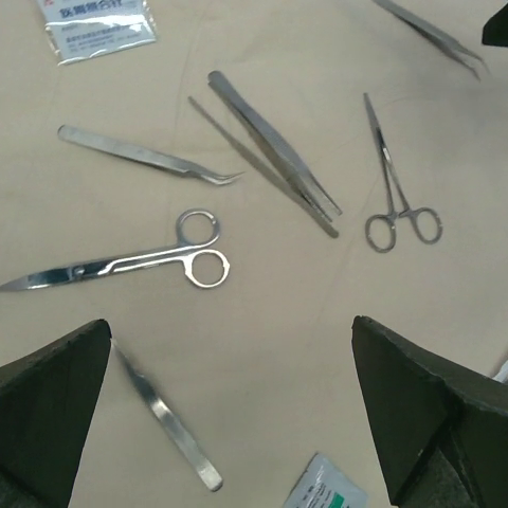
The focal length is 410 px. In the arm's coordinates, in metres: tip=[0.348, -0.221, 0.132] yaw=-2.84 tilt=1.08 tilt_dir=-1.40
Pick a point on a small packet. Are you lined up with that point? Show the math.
Small packet: at (86, 29)
Spot straight below the gripper: (196, 335)
Gap right in the image ≈ -0.080 m
Gap up in the image ≈ 0.196 m
Image right, in the arm's axes = (cos(yaw), sin(yaw)) = (cos(-2.84), sin(-2.84)) = (-0.955, -0.297)
Image up, in the arm's axes = (-sin(yaw), cos(yaw)) = (0.297, -0.955)
Move = gap right · image right + gap up · image up = -0.080 · (-0.955, -0.297) + 0.196 · (0.297, -0.955) = (0.135, -0.163) m
Target = tip + move = (0.348, -0.221) + (0.135, -0.163) = (0.483, -0.384) m
Length of the move = √(0.135² + (-0.163)²) = 0.212 m
Lined up (within 0.02 m)? 0.212 ≥ 0.02, so no
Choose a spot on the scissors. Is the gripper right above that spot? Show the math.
Scissors: at (185, 251)
Spot straight below the gripper: (196, 335)
Gap right in the image ≈ -0.009 m
Gap up in the image ≈ 0.052 m
Image right, in the arm's axes = (cos(yaw), sin(yaw)) = (cos(-2.84), sin(-2.84)) = (-0.955, -0.297)
Image up, in the arm's axes = (-sin(yaw), cos(yaw)) = (0.297, -0.955)
Move = gap right · image right + gap up · image up = -0.009 · (-0.955, -0.297) + 0.052 · (0.297, -0.955) = (0.024, -0.047) m
Target = tip + move = (0.348, -0.221) + (0.024, -0.047) = (0.372, -0.268) m
Length of the move = √(0.024² + (-0.047)²) = 0.053 m
Lined up (within 0.02 m)? 0.053 ≥ 0.02, so no
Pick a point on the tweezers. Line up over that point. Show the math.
Tweezers: at (174, 164)
Spot straight below the gripper: (196, 335)
Gap right in the image ≈ -0.019 m
Gap up in the image ≈ 0.110 m
Image right, in the arm's axes = (cos(yaw), sin(yaw)) = (cos(-2.84), sin(-2.84)) = (-0.955, -0.297)
Image up, in the arm's axes = (-sin(yaw), cos(yaw)) = (0.297, -0.955)
Move = gap right · image right + gap up · image up = -0.019 · (-0.955, -0.297) + 0.110 · (0.297, -0.955) = (0.051, -0.099) m
Target = tip + move = (0.348, -0.221) + (0.051, -0.099) = (0.399, -0.320) m
Length of the move = √(0.051² + (-0.099)²) = 0.111 m
Lined up to begin with (within 0.02 m)? 0.111 ≥ 0.02, so no
